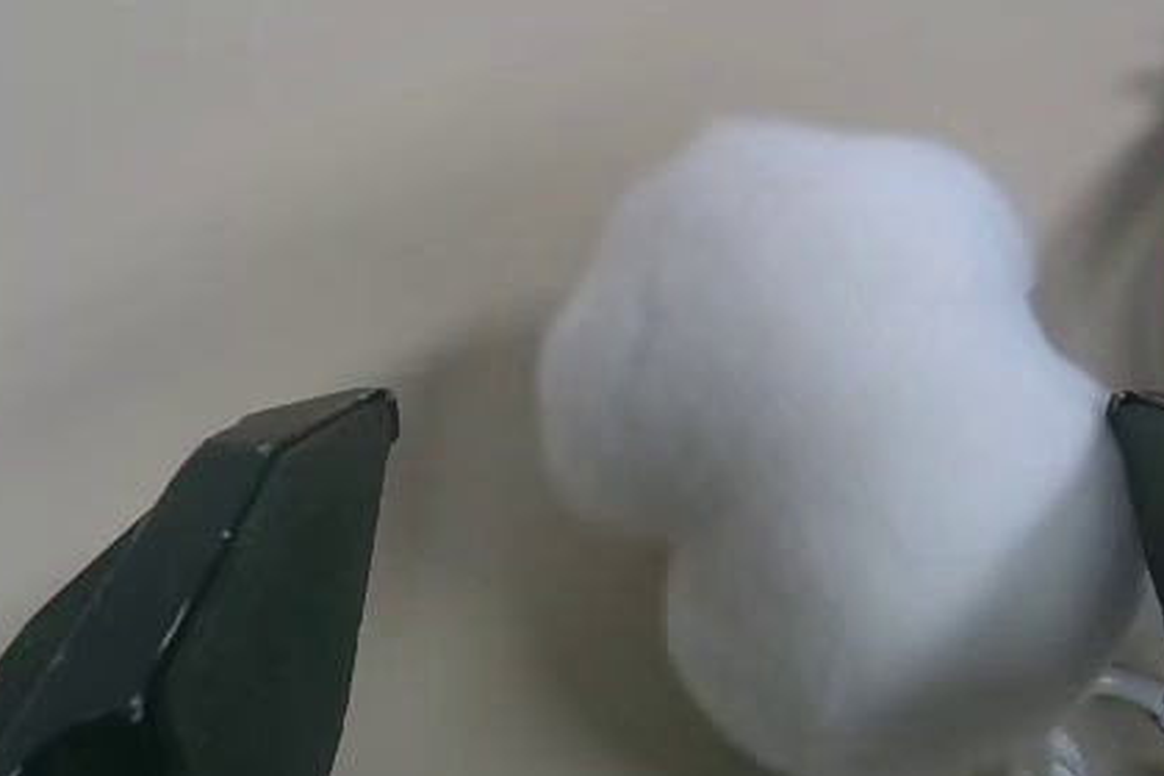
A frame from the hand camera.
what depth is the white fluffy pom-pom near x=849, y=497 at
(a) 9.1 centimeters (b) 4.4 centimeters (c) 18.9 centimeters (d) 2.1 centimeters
a
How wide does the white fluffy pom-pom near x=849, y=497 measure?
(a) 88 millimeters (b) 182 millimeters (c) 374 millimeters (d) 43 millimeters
d
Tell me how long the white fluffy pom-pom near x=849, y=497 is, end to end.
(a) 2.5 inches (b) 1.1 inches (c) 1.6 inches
a
